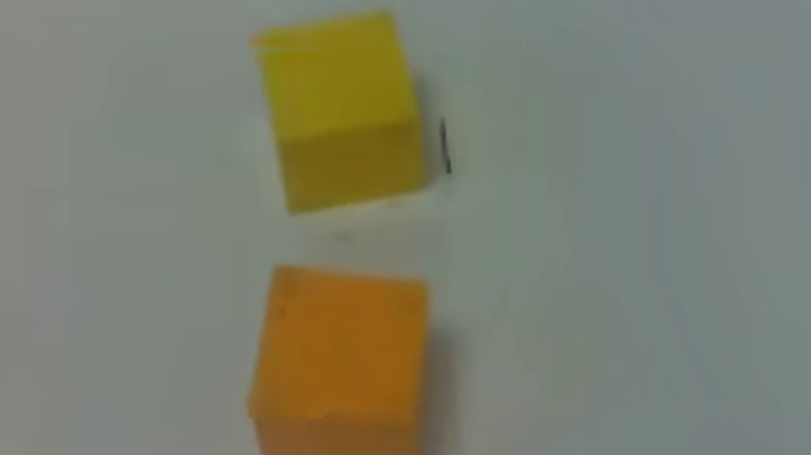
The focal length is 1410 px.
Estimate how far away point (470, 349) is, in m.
0.39
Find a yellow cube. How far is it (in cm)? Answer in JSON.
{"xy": [338, 107], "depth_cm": 39.2}
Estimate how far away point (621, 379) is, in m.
0.39
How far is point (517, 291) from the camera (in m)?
0.41
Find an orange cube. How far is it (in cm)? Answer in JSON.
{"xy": [345, 367], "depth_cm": 35.0}
